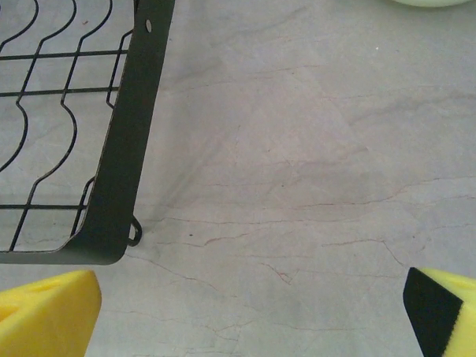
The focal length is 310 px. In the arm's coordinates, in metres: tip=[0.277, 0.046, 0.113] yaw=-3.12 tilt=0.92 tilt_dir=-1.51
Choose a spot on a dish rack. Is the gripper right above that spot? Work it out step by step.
Dish rack: pixel (50, 106)
Spot straight below the gripper: (261, 303)
Gap right in the picture ≈ -0.174 m
Gap up in the picture ≈ 0.153 m
Picture right, in the arm's axes = (cos(yaw), sin(yaw)) = (cos(-3.12), sin(-3.12)) = (-1.000, -0.022)
Picture up, in the arm's axes = (-sin(yaw), cos(yaw)) = (0.022, -1.000)
Move = gap right × picture right + gap up × picture up = -0.174 × (-1.000, -0.022) + 0.153 × (0.022, -1.000) = (0.177, -0.149) m
Goal = tip + move = (0.277, 0.046) + (0.177, -0.149) = (0.454, -0.103) m
Length of the move = √(0.177² + (-0.149)²) = 0.231 m
Lined up (within 0.02 m)? 0.231 ≥ 0.02, so no
